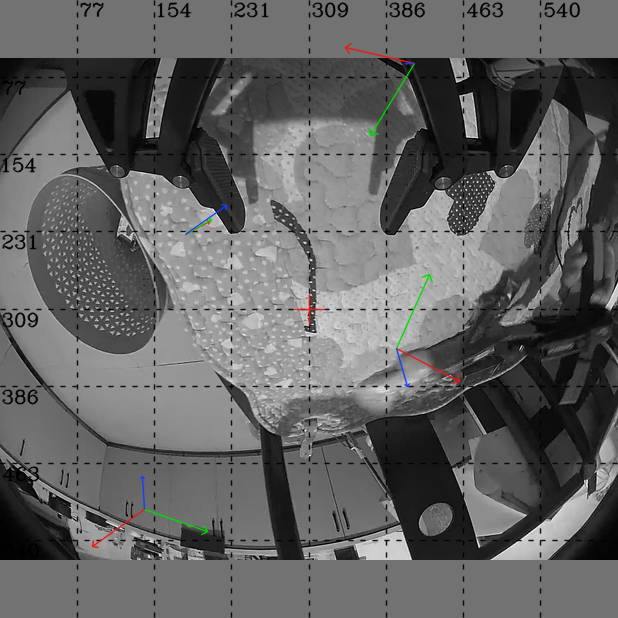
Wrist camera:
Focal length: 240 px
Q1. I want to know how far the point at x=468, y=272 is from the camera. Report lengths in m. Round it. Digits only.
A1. 0.22

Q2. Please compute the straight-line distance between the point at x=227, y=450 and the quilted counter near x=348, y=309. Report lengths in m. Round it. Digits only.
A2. 1.60

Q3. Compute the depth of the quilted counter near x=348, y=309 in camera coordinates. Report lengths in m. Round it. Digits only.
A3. 0.21

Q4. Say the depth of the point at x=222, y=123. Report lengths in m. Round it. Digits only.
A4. 0.11

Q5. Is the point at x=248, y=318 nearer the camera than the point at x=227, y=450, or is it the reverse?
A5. point at x=248, y=318

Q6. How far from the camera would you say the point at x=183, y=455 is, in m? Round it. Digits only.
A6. 1.23

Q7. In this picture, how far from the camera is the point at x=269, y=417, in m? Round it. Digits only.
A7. 0.28

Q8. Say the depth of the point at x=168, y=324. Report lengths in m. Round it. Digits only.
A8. 0.69

